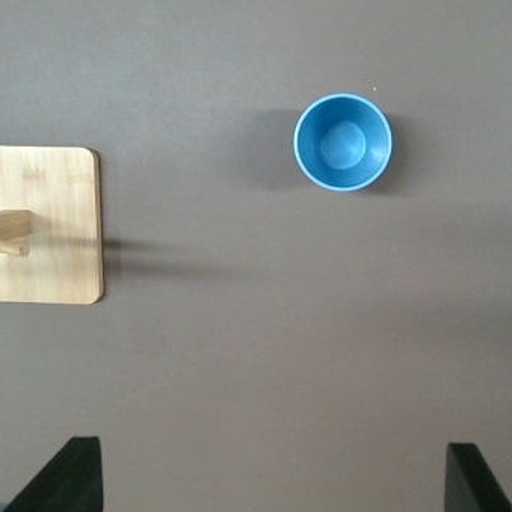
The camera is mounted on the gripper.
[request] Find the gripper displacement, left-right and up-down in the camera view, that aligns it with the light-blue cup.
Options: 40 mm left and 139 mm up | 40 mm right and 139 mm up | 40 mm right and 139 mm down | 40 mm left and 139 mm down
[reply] 40 mm right and 139 mm up
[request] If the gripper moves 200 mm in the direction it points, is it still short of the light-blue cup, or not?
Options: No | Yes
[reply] Yes
